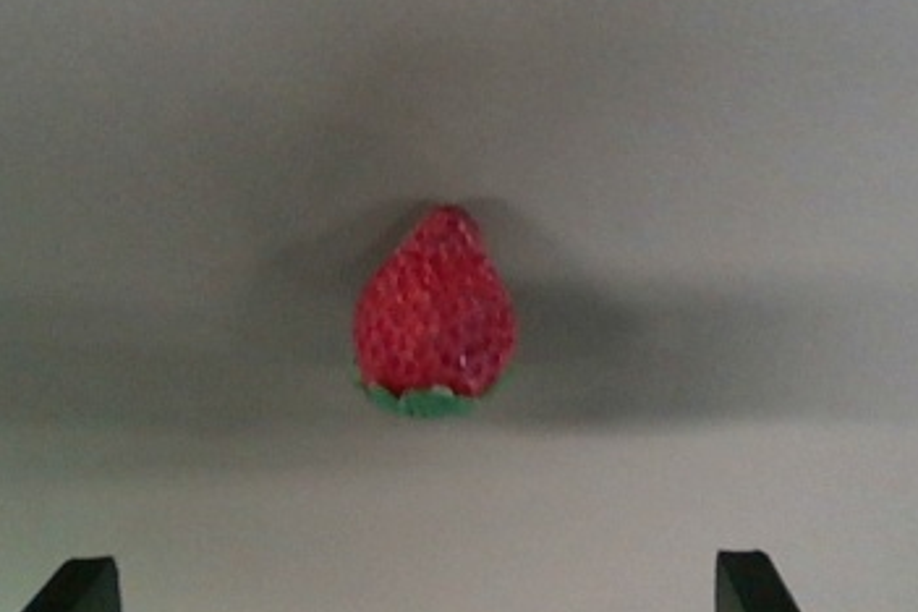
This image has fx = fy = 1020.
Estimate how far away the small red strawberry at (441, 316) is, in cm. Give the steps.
Actual size ≈ 3.1 cm
Edge pixels: (368, 391), (493, 265)
Apparent size = sqrt((493 - 368)^2 + (391 - 265)^2) = 177 px
Distance = focal length * actual size / apparent size = 1020 * 3.1 / 177 = 17.9 cm
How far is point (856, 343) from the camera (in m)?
0.200
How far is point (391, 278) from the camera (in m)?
0.176
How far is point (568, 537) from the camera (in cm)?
22.8
